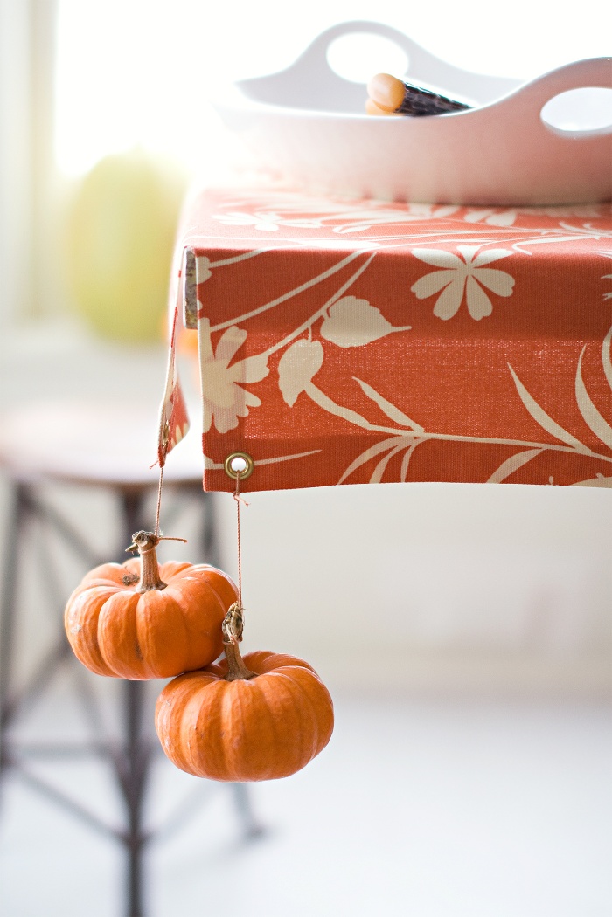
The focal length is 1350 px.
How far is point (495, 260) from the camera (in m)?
0.583
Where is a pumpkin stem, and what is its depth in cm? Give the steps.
Pixel: (232, 645)
Edges: (230, 605), (238, 679)
Span in the image = √((238 − 230)² + (679 − 605)²) = 74 px
Physical span ≈ 3.5 cm
Distance = focal length × physical span / span in the image = 1350 × 3.5 / 74 = 63.9 cm
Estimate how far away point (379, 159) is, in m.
0.725
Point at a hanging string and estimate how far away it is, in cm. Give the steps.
Pixel: (238, 529)
Edges: (238, 472), (239, 606)
Span in the image = √((239 − 238)² + (606 − 472)²) = 134 px
Physical span ≈ 6.0 cm
Distance = focal length × physical span / span in the image = 1350 × 6.0 / 134 = 60.4 cm
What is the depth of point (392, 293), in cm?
58.4
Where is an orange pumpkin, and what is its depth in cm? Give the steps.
Pixel: (245, 716)
Edges: (155, 726), (331, 707)
Span in the image = √((331 − 155)² + (726 − 707)²) = 177 px
Physical span ≈ 8.0 cm
Distance = focal length × physical span / span in the image = 1350 × 8.0 / 177 = 61.0 cm
